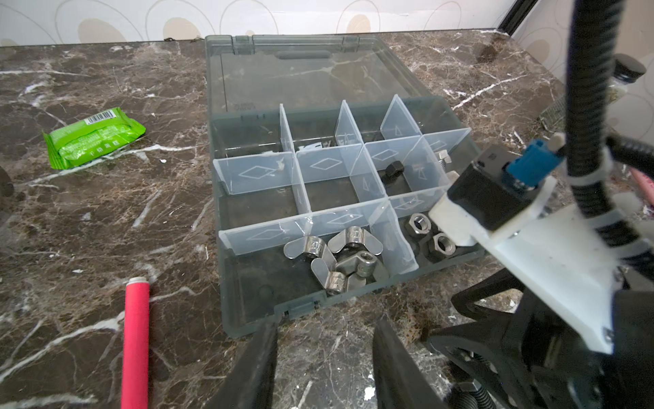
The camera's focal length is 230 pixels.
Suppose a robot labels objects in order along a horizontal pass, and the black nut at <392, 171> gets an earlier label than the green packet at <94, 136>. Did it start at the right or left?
Right.
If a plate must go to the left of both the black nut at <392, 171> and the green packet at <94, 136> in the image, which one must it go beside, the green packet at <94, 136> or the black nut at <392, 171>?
The green packet.
